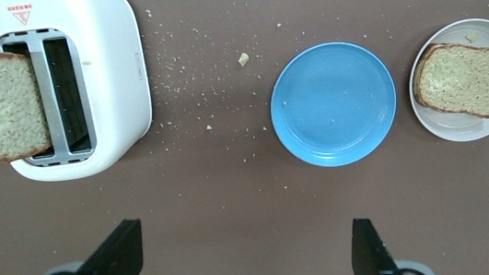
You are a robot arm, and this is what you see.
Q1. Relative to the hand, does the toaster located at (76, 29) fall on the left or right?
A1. left

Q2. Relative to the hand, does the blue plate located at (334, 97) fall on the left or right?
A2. right

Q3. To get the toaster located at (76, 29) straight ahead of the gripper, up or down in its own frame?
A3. up

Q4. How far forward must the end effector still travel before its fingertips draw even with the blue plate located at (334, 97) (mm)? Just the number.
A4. 410

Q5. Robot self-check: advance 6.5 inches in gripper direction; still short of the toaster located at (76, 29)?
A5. Yep

